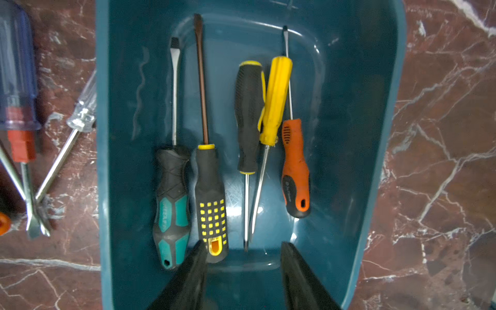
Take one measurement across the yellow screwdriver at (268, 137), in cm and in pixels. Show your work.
Physical span ≈ 15.4 cm
Endpoints: (251, 233), (283, 56)
Span in pixels = √((283 - 251)² + (233 - 56)²) = 180 px
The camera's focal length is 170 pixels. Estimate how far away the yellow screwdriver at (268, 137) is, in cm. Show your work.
Distance from the camera = focal length × physical span / span in pixels = 170 × 15.4 / 180 = 14.5 cm
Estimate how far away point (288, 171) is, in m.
0.155
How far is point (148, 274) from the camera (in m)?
0.135
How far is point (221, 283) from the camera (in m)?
0.162
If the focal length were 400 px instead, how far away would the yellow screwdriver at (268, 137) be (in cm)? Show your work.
Distance from the camera = focal length × physical span / span in pixels = 400 × 15.4 / 180 = 34.2 cm
